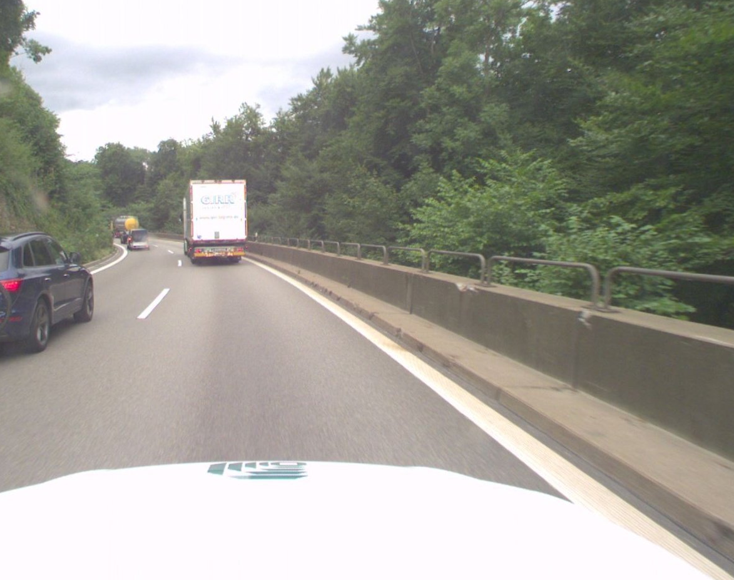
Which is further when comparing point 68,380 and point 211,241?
point 211,241

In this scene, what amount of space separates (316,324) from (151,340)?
2.73m

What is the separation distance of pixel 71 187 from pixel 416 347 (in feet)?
90.6

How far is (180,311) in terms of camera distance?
11.7 m

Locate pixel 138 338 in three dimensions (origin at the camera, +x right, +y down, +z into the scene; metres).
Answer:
(-3.43, 0.73, 8.68)

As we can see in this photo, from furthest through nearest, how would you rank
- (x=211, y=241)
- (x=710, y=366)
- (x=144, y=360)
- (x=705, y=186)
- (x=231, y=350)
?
(x=211, y=241)
(x=705, y=186)
(x=231, y=350)
(x=144, y=360)
(x=710, y=366)

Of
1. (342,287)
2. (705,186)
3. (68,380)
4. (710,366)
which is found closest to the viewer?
(710,366)

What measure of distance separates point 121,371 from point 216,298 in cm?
750

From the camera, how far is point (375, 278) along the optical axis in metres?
13.3

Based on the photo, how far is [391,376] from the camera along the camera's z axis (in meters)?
6.60

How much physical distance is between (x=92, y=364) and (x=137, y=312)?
467 cm

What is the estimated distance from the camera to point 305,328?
9.60 metres

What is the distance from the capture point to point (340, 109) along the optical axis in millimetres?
56960

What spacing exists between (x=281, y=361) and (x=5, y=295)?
328 centimetres

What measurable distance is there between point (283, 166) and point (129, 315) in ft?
197

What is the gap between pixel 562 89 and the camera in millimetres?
31676

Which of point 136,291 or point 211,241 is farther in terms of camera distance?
point 211,241

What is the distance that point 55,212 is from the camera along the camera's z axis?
2634 cm

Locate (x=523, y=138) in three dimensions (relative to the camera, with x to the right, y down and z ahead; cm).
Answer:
(685, -691, 2923)

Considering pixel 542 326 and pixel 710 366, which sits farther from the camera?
pixel 542 326

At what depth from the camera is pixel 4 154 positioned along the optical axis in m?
19.3

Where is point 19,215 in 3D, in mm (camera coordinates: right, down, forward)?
(-13031, -2668, 20576)

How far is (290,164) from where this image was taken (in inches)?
2630
